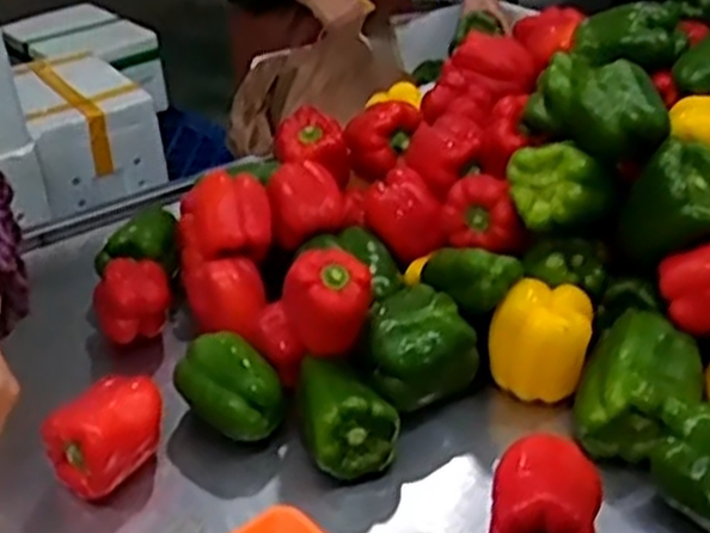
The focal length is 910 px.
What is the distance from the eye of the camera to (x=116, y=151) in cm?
242.6

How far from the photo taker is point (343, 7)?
1.527 metres

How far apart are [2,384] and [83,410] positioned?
13.4 cm

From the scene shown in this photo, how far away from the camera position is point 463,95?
104.3cm

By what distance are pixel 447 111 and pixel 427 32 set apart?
62.2 cm

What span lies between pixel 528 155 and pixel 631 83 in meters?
0.109

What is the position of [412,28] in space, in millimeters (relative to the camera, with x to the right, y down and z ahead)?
(99, -408, 1559)

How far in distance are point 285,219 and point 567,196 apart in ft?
0.961

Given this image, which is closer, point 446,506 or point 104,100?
point 446,506

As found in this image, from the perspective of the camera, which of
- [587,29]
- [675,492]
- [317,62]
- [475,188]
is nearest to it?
[675,492]

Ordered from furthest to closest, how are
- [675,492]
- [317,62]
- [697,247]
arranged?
1. [317,62]
2. [697,247]
3. [675,492]

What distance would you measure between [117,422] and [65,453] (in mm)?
57

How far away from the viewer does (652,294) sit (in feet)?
2.768

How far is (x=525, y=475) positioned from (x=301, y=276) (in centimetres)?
25.0

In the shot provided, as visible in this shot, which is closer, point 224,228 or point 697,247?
point 697,247

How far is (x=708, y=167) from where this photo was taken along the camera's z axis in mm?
826

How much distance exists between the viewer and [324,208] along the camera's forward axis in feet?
3.153

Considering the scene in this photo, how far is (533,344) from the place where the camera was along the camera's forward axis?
0.834m

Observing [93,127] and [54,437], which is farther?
[93,127]

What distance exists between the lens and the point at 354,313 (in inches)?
30.95

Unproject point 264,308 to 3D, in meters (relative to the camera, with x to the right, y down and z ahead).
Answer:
(-0.088, 0.041, 0.890)

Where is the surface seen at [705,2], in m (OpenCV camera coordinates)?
(0.470, -0.353, 1.233)

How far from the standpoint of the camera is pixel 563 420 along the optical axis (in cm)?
84.3
